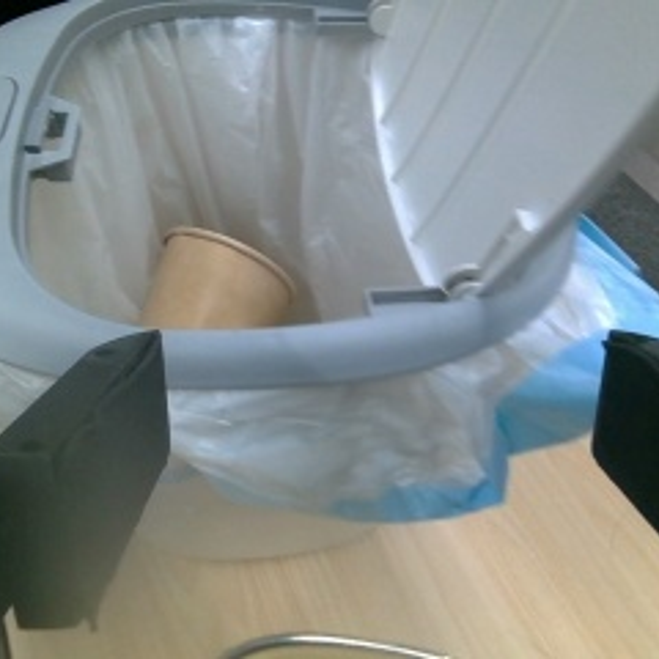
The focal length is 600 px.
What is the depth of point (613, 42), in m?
0.121
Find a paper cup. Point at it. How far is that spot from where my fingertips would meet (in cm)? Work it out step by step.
Where the fingertips would meet: at (375, 363), depth ≈ 11.2 cm
Paper cup: at (221, 289), depth ≈ 28.9 cm
Ahead = object depth − fingertip depth = 28.9 − 11.2 = 17.7 cm
Right of the fingertips ≈ -6.1 cm
Down from the fingertips ≈ -2.5 cm
Total distance = √(ahead² + right² + down²) = √(17.7² + (-6.1)² + (-2.5)²) = 18.9 cm
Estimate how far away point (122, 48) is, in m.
0.246
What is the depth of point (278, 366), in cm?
15.0
